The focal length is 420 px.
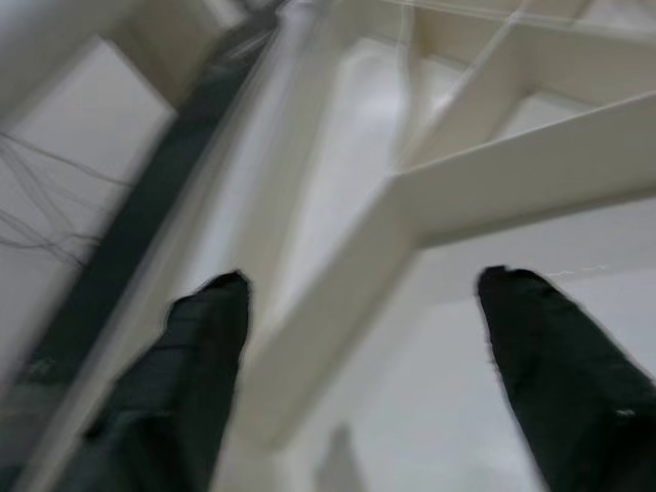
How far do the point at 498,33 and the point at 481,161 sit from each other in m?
0.08

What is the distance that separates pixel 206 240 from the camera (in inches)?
10.15

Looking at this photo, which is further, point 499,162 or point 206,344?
point 499,162

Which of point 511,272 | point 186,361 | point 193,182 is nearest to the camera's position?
point 186,361

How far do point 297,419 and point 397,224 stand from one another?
0.280 feet

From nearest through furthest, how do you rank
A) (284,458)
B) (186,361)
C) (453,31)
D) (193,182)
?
(186,361) < (284,458) < (453,31) < (193,182)

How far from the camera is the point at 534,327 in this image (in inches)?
2.97

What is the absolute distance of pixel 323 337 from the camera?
6.38 inches

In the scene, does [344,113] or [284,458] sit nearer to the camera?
[284,458]

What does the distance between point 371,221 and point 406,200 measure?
18mm

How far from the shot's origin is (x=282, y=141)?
286 millimetres

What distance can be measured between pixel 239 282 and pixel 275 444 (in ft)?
0.27

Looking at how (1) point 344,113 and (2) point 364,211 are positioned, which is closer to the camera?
(2) point 364,211

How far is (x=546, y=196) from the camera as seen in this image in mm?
151

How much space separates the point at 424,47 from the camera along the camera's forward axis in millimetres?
260

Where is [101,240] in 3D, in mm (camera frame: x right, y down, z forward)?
(-217, -1, 393)

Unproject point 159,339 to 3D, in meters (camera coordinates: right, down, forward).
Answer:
(-0.029, 0.017, 0.071)

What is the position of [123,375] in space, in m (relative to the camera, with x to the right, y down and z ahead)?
(-0.032, 0.021, 0.065)

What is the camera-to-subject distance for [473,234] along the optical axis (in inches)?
6.58

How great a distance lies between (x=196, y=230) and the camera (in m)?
0.28

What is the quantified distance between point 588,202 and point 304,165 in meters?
0.16

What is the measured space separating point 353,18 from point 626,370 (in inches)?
13.86

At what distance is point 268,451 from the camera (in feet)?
0.49
